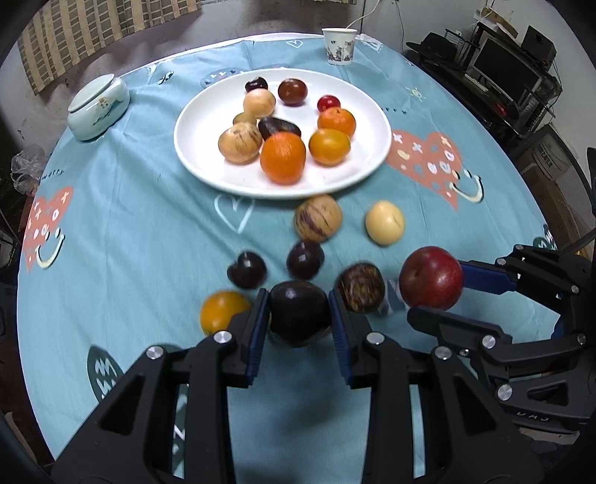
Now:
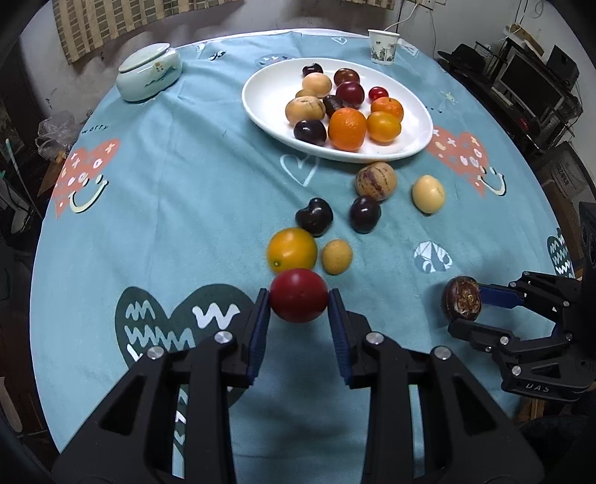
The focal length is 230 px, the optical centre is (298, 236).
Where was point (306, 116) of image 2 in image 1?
[237, 151]
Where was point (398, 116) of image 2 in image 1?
[347, 130]
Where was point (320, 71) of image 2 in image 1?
[264, 85]
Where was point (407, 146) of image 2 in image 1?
[359, 165]
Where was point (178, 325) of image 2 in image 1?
hidden
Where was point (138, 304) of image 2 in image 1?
[102, 361]
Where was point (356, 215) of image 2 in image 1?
[293, 264]
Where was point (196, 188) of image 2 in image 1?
[136, 243]
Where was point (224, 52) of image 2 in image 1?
[171, 74]
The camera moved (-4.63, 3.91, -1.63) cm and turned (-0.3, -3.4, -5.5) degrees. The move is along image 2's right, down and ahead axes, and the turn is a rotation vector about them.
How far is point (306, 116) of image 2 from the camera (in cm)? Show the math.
Same point in image 1: (237, 151)
Lens distortion: too large to triangulate
Depth by eye ≈ 22.4 cm
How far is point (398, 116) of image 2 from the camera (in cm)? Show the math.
Same point in image 1: (347, 130)
Lens distortion: too large to triangulate
Depth by eye ≈ 24.1 cm
